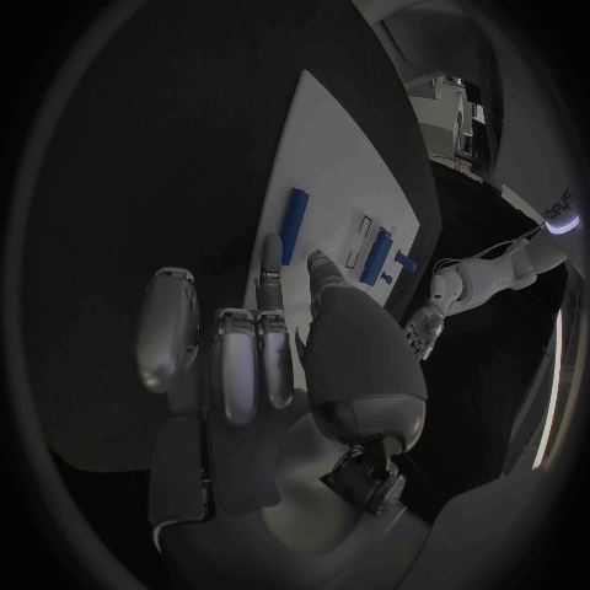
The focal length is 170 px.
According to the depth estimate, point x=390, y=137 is 15.5 centimetres from the camera.
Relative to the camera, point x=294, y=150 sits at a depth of 10.8 centimetres.
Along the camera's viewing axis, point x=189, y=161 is 7.9 centimetres out.
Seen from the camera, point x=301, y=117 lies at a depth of 9.8 centimetres.
